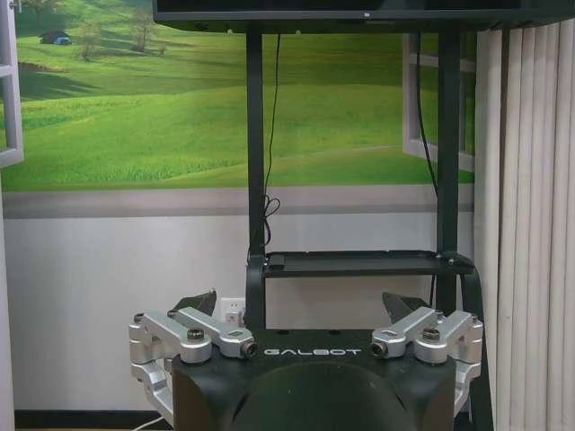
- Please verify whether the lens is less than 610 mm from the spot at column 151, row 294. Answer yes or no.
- No
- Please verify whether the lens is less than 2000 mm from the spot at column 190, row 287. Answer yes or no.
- Yes
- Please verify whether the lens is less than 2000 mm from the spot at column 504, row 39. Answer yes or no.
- Yes
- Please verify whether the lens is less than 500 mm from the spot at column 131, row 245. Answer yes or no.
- No
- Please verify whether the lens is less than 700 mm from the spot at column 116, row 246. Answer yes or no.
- No
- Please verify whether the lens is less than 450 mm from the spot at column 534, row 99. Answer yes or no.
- No
